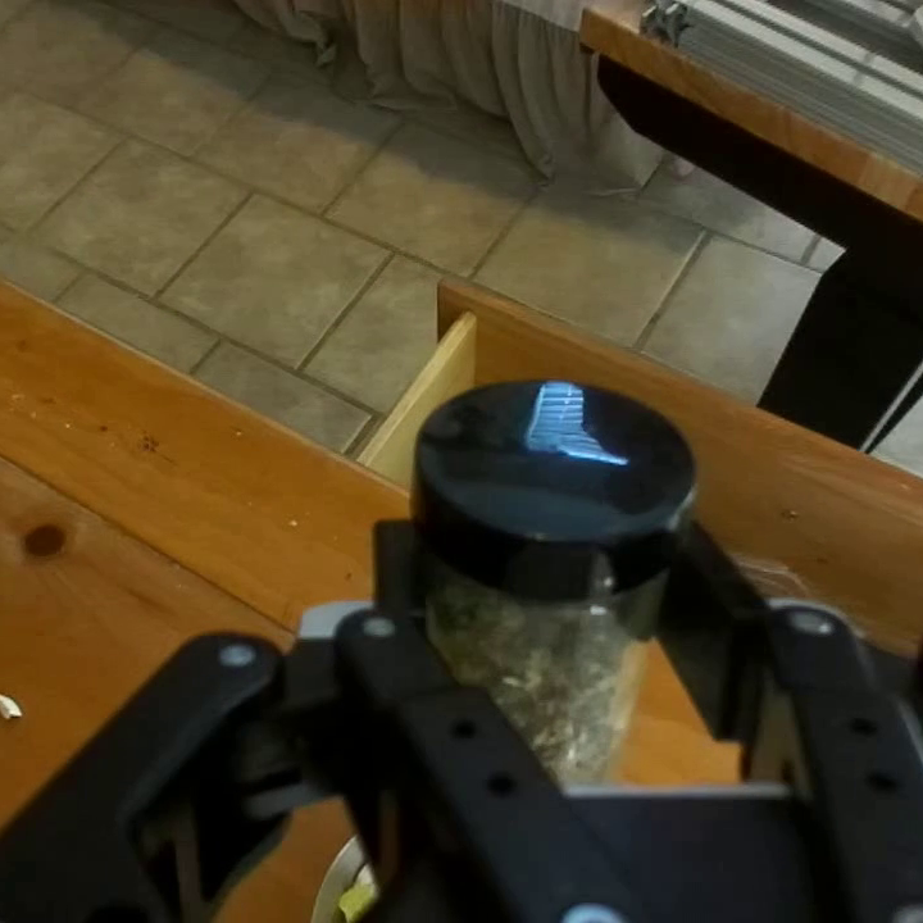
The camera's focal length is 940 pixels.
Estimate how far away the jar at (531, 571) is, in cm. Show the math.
Actual span ≈ 3.8 cm
Edges: (419, 538), (658, 609)
Span in pixels = √((658 - 419)² + (609 - 538)²) = 249 px
Distance from the camera = focal length · actual span / span in pixels = 940 · 3.8 / 249 = 14.3 cm
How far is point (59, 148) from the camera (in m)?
1.84
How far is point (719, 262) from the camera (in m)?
1.60
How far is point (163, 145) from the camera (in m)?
1.82
